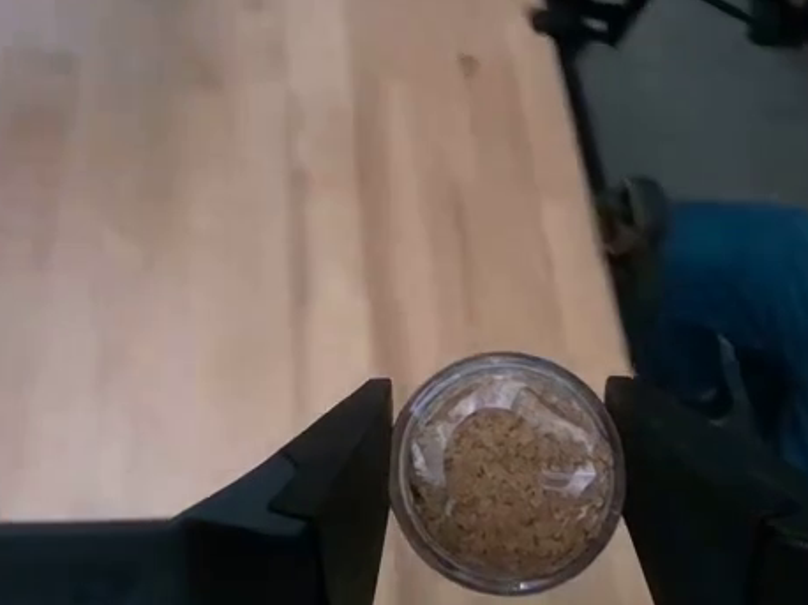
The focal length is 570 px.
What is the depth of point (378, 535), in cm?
8.9
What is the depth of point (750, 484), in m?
0.065
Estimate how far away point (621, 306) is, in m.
0.433
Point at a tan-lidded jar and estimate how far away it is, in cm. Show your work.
Position in the image: (508, 454)
Opposite edges: (390, 474), (623, 474)
Size in the image = 623 − 390 = 233 px
Physical size ≈ 3.6 cm
Distance from the camera = focal length × physical size ÷ size in the image = 570 × 3.6 ÷ 233 = 8.8 cm
